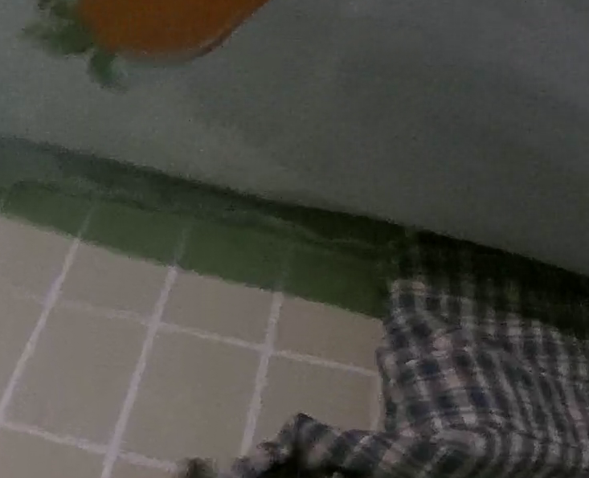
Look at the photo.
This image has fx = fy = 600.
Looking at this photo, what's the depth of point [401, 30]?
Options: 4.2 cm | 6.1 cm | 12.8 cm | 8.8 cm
12.8 cm
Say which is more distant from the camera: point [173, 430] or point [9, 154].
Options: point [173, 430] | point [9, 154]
point [9, 154]
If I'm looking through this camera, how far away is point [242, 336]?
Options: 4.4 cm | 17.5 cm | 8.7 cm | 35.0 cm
17.5 cm
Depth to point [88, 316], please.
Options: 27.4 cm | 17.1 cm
17.1 cm
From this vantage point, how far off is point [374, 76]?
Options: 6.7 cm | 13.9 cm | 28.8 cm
13.9 cm
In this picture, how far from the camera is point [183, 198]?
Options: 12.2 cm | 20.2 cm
20.2 cm
